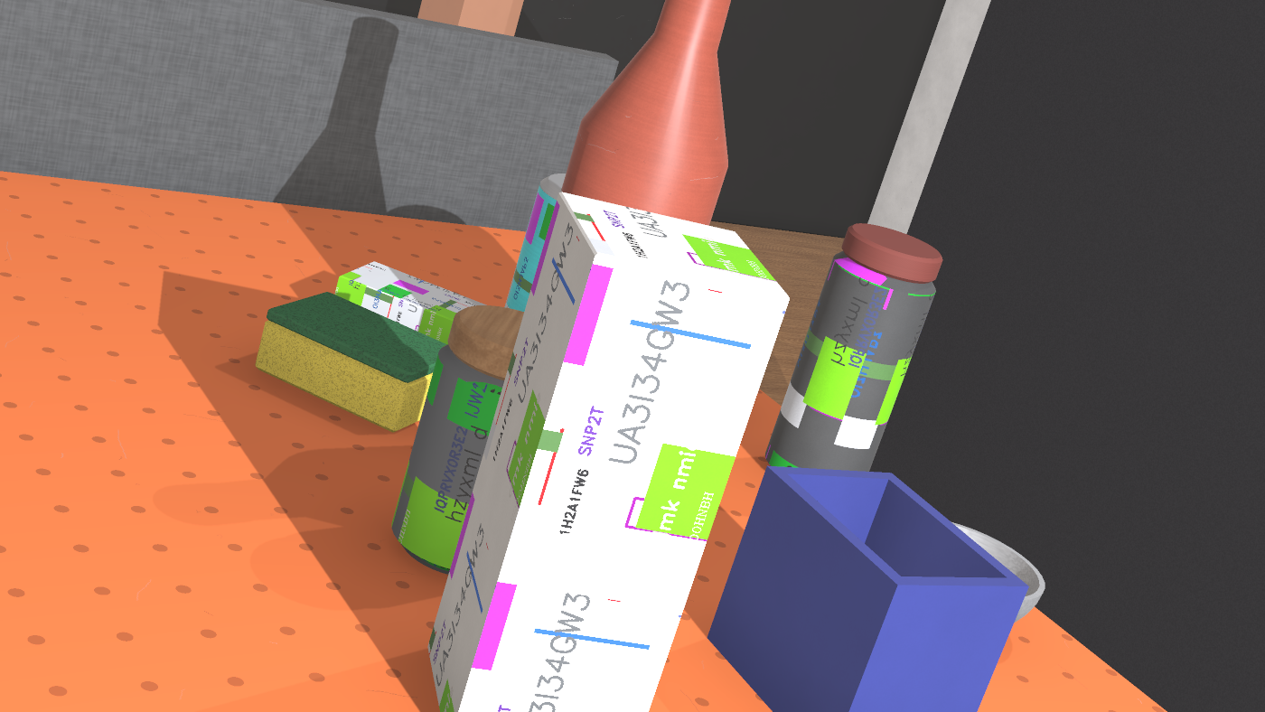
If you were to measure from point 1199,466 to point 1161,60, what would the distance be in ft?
1.031

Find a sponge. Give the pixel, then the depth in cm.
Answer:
(350, 358), 89.5 cm

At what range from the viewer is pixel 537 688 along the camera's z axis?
0.637 metres

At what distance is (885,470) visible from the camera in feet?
5.075

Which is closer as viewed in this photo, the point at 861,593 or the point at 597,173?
the point at 861,593

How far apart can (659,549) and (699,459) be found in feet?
0.125

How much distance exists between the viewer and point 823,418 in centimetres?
96.5

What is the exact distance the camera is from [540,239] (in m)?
1.022

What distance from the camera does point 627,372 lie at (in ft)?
1.951

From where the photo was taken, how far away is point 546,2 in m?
3.981

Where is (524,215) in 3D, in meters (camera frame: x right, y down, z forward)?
(-0.084, -0.109, 1.333)

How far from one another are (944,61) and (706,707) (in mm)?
3636

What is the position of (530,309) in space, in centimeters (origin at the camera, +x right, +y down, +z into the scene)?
(-3.8, -1.8, 64.6)

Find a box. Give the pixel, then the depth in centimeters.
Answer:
(604, 463), 60.6 centimeters

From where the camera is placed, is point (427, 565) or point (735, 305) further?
point (427, 565)

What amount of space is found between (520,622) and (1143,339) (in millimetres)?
828

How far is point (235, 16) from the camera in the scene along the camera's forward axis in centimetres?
114.8

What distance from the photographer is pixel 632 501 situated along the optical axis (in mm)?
615

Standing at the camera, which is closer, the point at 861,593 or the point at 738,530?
the point at 861,593
